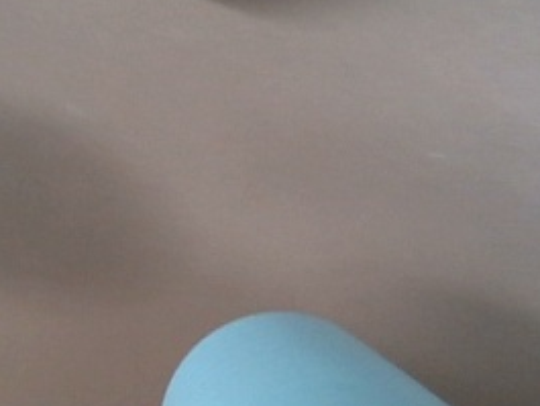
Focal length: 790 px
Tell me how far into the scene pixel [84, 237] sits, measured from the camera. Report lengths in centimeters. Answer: about 32.2cm
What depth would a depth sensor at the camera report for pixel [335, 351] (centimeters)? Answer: about 17.9cm
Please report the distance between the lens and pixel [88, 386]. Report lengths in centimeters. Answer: about 33.8cm
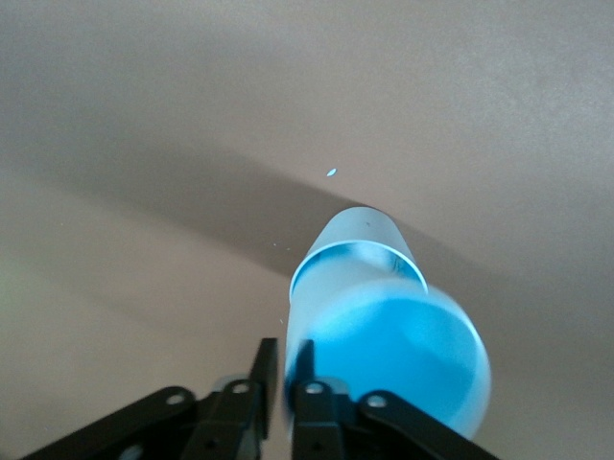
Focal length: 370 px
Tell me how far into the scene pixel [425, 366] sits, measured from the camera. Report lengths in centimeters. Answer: about 17.2cm
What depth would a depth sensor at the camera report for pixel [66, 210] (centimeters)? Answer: about 30.8cm
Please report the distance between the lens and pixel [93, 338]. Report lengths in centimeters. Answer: about 36.2cm
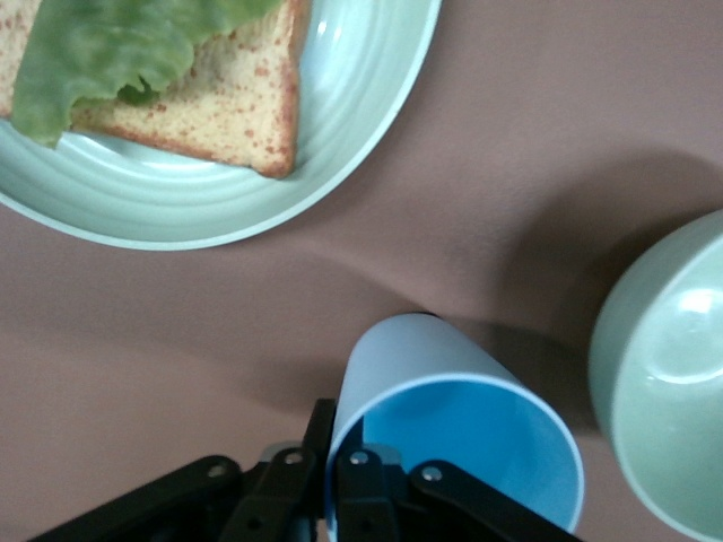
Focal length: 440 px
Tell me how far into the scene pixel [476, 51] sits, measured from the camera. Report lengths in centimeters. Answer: about 16.9cm
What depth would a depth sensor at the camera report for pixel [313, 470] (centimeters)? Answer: about 11.4cm
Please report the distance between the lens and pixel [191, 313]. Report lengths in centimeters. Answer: about 19.5cm
